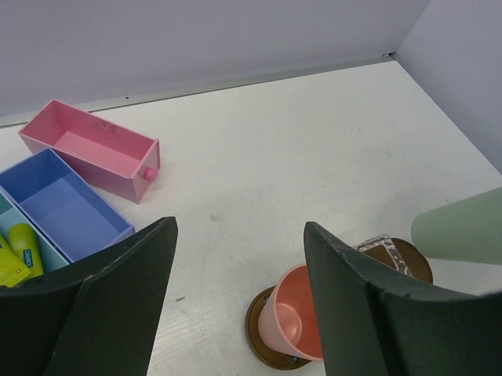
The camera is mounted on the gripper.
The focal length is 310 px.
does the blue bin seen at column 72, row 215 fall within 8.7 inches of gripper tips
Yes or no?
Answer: no
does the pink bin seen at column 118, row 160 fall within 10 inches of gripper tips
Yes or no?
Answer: no
